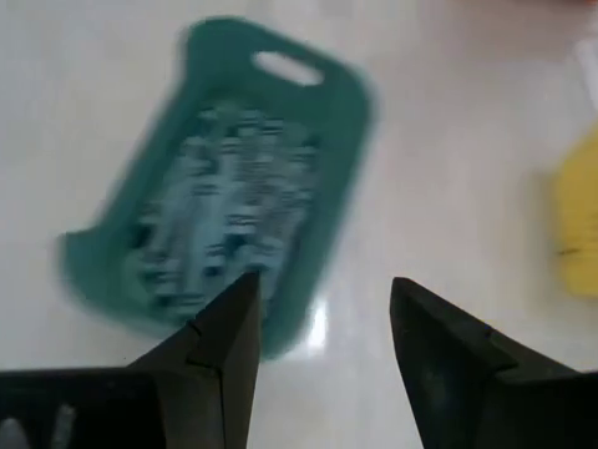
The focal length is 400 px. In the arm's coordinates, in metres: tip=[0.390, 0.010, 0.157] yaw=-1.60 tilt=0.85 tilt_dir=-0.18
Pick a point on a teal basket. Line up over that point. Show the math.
Teal basket: pixel (325, 106)
Going straight down, the gripper lands at: (291, 337)
Offset right in the image ≈ 0.021 m
Offset up in the image ≈ 0.132 m
Image right, in the arm's axes = (cos(yaw), sin(yaw)) = (cos(-1.60), sin(-1.60)) = (-0.029, -1.000)
Image up, in the arm's axes = (-sin(yaw), cos(yaw)) = (1.000, -0.029)
Move = offset right × image right + offset up × image up = 0.021 × (-0.029, -1.000) + 0.132 × (1.000, -0.029) = (0.131, -0.025) m
New position = tip + move = (0.390, 0.010) + (0.131, -0.025) = (0.521, -0.015) m
Distance to move = √(0.131² + (-0.025)²) = 0.133 m
Lined up before moving (within 0.02 m)? 0.133 ≥ 0.02, so no
